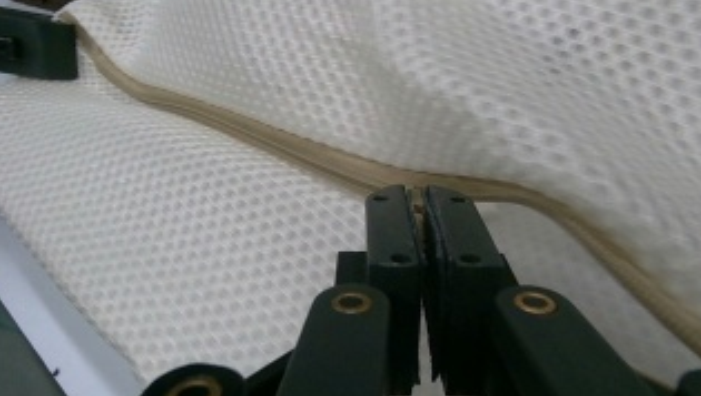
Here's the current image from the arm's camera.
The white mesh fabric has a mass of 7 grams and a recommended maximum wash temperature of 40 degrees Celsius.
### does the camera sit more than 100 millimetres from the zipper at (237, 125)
yes

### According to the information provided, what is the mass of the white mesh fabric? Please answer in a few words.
7 grams

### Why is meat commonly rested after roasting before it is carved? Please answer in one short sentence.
Resting helps the meat retain its juices when it is carved.

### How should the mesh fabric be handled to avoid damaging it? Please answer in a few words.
Gently, without snagging the mesh.

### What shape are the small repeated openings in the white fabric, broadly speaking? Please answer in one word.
Round

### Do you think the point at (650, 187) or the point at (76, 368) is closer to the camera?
the point at (650, 187)

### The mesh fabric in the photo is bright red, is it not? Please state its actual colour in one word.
White

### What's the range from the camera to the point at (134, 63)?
200 millimetres

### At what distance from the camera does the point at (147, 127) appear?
177 millimetres

